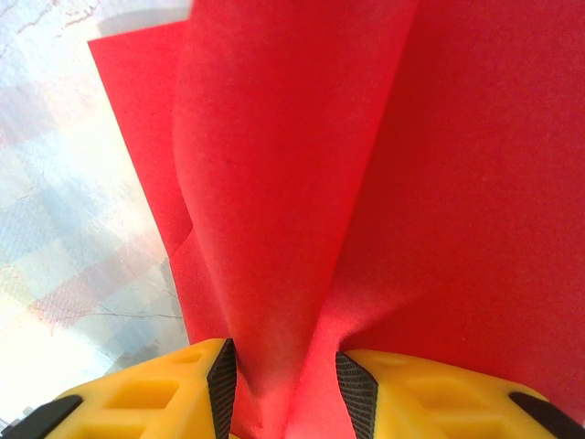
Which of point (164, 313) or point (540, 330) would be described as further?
point (164, 313)

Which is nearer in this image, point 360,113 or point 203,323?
point 360,113

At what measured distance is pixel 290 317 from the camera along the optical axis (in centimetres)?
8.5

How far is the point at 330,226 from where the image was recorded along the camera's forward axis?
7.4 cm

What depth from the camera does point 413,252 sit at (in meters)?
0.07

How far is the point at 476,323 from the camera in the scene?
69 mm

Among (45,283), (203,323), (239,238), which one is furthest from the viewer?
(45,283)

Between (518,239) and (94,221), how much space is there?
0.336 ft

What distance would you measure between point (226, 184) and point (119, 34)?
3.4 cm

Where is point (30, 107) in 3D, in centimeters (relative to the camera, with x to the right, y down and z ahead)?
(-6.4, -2.8, 8.8)

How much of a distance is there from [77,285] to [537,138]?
0.14 meters

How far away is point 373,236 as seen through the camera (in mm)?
71

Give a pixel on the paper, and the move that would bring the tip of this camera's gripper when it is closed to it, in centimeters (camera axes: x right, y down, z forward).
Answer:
(275, 183), offset (-0.4, -4.3, -2.1)

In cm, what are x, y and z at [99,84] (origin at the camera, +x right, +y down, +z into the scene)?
(-3.9, -2.8, 7.4)

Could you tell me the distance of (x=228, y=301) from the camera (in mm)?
88

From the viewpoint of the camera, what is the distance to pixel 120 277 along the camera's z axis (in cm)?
11.0

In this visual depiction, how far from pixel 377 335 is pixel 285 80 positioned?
56 millimetres

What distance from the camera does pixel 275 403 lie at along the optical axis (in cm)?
10.2
